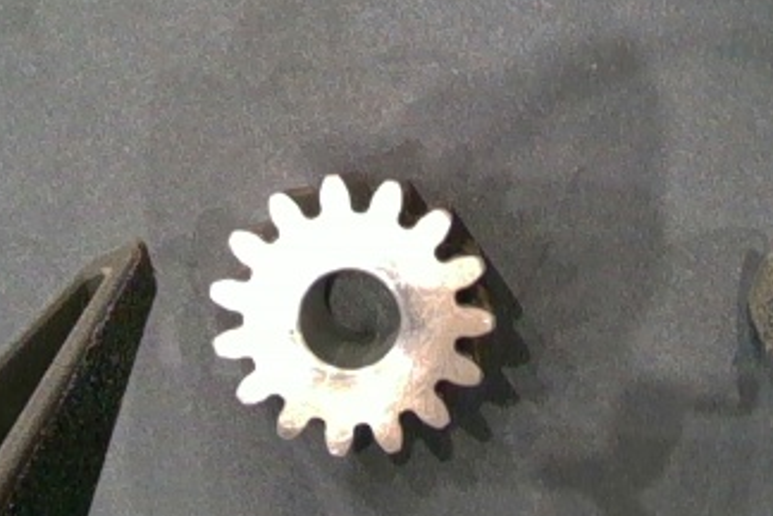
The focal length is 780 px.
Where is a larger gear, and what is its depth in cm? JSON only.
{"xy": [328, 247], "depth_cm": 11.3}
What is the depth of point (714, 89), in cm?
12.9
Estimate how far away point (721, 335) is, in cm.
13.5
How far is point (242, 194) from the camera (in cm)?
13.7
